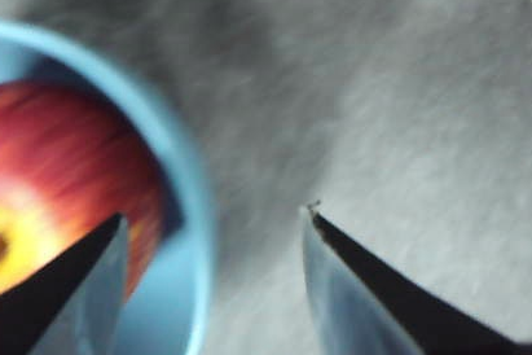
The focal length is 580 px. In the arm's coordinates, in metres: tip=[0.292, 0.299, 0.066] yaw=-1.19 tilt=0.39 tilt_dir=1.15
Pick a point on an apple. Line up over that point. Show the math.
Apple: pixel (12, 169)
Going straight down, the gripper lands at: (266, 180)
Gap right in the image ~ -0.048 m
Gap up in the image ~ 0.013 m
Image right, in the arm's axes = (cos(yaw), sin(yaw)) = (cos(-1.19), sin(-1.19)) = (0.372, -0.928)
Image up, in the arm's axes = (-sin(yaw), cos(yaw)) = (0.928, 0.372)
Move = gap right * image right + gap up * image up = -0.048 * (0.372, -0.928) + 0.013 * (0.928, 0.372) = (-0.006, 0.049) m
Goal = tip + move = (0.292, 0.299) + (-0.006, 0.049) = (0.286, 0.348) m
Length of the move = sqrt((-0.006)**2 + 0.049**2) = 0.049 m
Lined up to begin with (within 0.02 m)? 0.049 >= 0.02, so no
